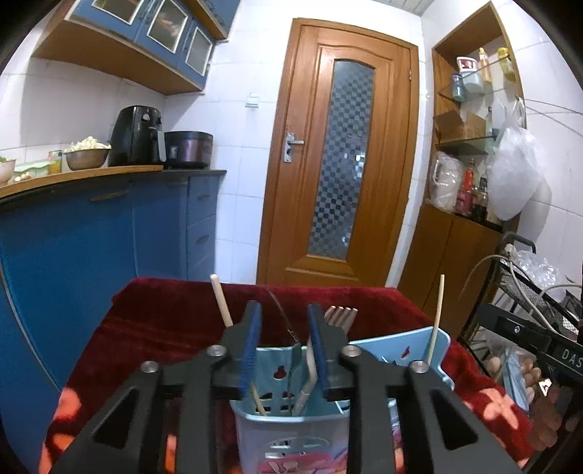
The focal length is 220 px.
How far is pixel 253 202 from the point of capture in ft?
4.351

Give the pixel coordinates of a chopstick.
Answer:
(222, 301)

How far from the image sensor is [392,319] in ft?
1.171

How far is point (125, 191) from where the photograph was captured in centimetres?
51.8

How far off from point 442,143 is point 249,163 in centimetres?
112.8

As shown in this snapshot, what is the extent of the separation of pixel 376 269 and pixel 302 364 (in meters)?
1.363

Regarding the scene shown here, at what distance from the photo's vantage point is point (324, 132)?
1160mm

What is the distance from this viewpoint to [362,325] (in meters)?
0.339

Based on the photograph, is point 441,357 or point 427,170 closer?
point 441,357

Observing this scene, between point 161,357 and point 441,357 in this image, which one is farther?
point 161,357

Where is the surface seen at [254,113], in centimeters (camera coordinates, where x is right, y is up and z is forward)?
(-18.8, 80.4, 114.4)

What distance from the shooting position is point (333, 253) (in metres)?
1.394

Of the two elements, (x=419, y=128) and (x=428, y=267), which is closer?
(x=428, y=267)

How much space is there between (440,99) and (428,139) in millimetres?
283

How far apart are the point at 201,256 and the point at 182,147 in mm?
612

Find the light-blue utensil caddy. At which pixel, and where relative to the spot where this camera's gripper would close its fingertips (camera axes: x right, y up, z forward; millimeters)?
(292, 430), offset (3, -59, -42)

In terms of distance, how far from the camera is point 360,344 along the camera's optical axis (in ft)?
0.520

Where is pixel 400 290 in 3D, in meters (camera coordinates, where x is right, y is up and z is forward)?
(0.687, -0.243, 1.228)

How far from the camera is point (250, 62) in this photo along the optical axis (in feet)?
3.357
